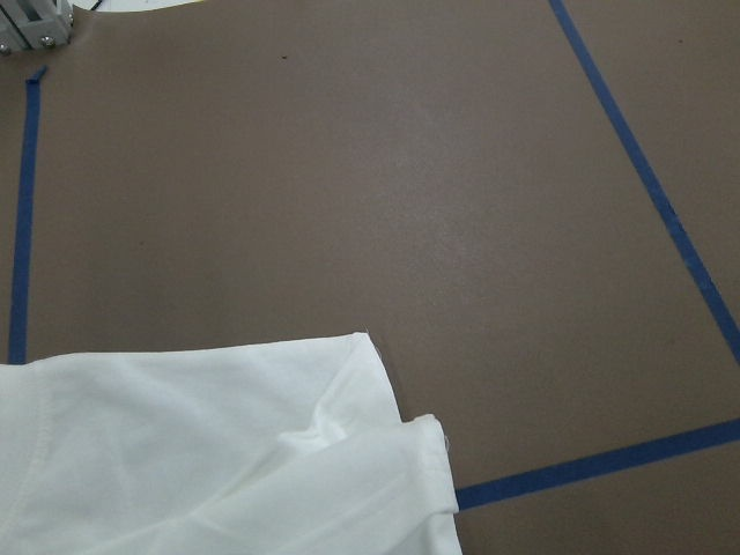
**Where along the depth axis is the point at (420,436), counting from the camera in cm? Roughly is fine. Just the number.**
27

**Which is the far one, the point at (266,57) or the point at (552,524)?**
point at (266,57)

**I wonder if the point at (483,183) is further away from the camera than the point at (106,479). (Y/N)**
Y.

**Is the point at (10,131) or the point at (482,470) the nearer one?**
point at (482,470)

**Distance between the point at (482,470) and the point at (552,524) please
Report lengths in cm. Roughly is fine. Just the number.**
4

**How far is the point at (420,436) from the point at (106,479) in cm? Roughly is fine. Just the number.**
16

